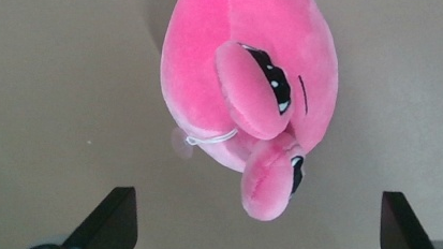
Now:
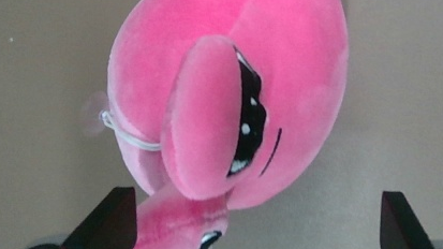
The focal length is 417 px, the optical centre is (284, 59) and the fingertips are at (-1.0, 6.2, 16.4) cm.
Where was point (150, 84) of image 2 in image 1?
[204, 98]
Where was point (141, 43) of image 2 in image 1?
[182, 79]
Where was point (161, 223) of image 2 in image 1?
[263, 166]
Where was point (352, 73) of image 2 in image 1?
[326, 12]
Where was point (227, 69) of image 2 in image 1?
[242, 56]
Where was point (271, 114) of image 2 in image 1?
[287, 69]
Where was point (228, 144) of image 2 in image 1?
[268, 95]
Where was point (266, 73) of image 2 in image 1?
[268, 47]
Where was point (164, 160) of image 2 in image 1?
[240, 125]
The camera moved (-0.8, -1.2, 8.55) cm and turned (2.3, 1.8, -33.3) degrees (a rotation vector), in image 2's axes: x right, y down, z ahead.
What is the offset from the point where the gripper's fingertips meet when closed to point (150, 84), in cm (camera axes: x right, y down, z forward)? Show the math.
Same point in image 1: (204, 98)
Lens distortion: small
With the camera's turn undone = (204, 98) rotated by (-2.3, -1.8, 33.3) degrees = (178, 60)
Parallax in x = 178 - 150 = 28 px
Pixels from centre = 178 - 284 = -106 px
Depth = (focal length * move right - pixels from centre * move ahead) / parallax = (417 * (-0.8) - (-106) * 8.55) / 28 = (-333.6 - (-906.3)) / 28 = 572.7 / 28 = 20.5 cm
Right of the camera = (x - centre x) * depth / focal length = (150 - 284) * 20.5 / 417 = -6.6 cm
Down from the camera = (y - centre y) * depth / focal length = (84 - 59) * 20.5 / 417 = 1.2 cm
Offset = (right, down, depth) - fingertips = (-6.6, 1.2, 20.5) - (-1.0, 6.2, 16.4) = (-5.6, -5.0, 4.1) cm
Would closing now pinch that exact spot? no
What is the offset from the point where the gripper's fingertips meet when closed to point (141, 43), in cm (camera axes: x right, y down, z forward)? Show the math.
Same point in image 1: (182, 79)
Lens distortion: small
With the camera's turn undone = (182, 79) rotated by (-2.3, -1.8, 33.3) degrees = (170, 32)
Parallax in x = 170 - 141 = 29 px
Pixels from centre = 170 - 284 = -114 px
Depth = (focal length * move right - pixels from centre * move ahead) / parallax = (417 * (-0.8) - (-114) * 8.55) / 29 = (-333.6 - (-974.7)) / 29 = 641.1 / 29 = 22.1 cm
Right of the camera = (x - centre x) * depth / focal length = (141 - 284) * 22.1 / 417 = -7.6 cm
Down from the camera = (y - centre y) * depth / focal length = (43 - 59) * 22.1 / 417 = -0.8 cm
Offset = (right, down, depth) - fingertips = (-7.6, -0.8, 22.1) - (-1.0, 6.2, 16.4) = (-6.6, -7.0, 5.7) cm
Would closing now pinch that exact spot? no
